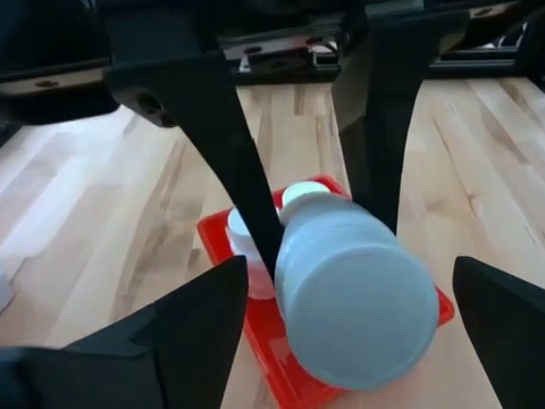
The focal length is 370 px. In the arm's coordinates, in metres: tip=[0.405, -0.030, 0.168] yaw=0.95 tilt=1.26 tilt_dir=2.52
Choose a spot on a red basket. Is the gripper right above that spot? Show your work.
Red basket: at (299, 391)
Spot straight below the gripper: (352, 272)
Offset right in the image ≈ -0.024 m
Offset up in the image ≈ 0.035 m, ignoring height (the point only appears below the landing spot because of the viewpoint)
Image right, in the arm's axes = (cos(yaw), sin(yaw)) = (cos(0.95), sin(0.95)) = (0.582, 0.813)
Image up, in the arm's axes = (-sin(yaw), cos(yaw)) = (-0.813, 0.582)
Move = offset right * image right + offset up * image up = -0.024 * (0.582, 0.813) + 0.035 * (-0.813, 0.582) = (-0.042, 0.001) m
Target = tip + move = (0.405, -0.030) + (-0.042, 0.001) = (0.363, -0.029) m
Distance to move = sqrt((-0.042)^2 + 0.001^2) = 0.042 m
Lined up (within 0.02 m)? 0.042 >= 0.02, so no
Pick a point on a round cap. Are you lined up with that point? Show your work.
Round cap: at (362, 312)
Spot straight below the gripper: (352, 272)
Offset right in the image ≈ 0.000 m
Offset up in the image ≈ -0.022 m
Image right, in the arm's axes = (cos(yaw), sin(yaw)) = (cos(0.95), sin(0.95)) = (0.582, 0.813)
Image up, in the arm's axes = (-sin(yaw), cos(yaw)) = (-0.813, 0.582)
Move = offset right * image right + offset up * image up = 0.000 * (0.582, 0.813) + (-0.022) * (-0.813, 0.582) = (0.018, -0.013) m
Target = tip + move = (0.405, -0.030) + (0.018, -0.013) = (0.423, -0.043) m
Distance to move = sqrt(0.018^2 + (-0.013)^2) = 0.022 m
Lined up (within 0.02 m)? 0.022 >= 0.02, so no
